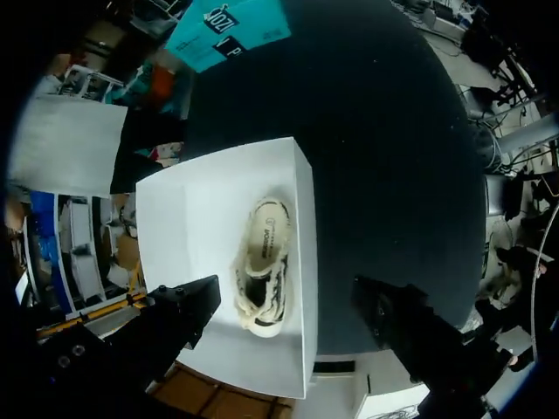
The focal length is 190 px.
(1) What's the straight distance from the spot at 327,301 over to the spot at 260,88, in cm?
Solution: 45.6 cm
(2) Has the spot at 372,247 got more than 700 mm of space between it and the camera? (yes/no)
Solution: no
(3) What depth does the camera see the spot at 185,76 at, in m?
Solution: 1.270 m
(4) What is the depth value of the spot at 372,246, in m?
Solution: 0.289 m
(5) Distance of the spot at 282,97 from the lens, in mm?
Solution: 316 mm
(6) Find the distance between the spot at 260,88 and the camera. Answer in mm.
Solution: 327 mm
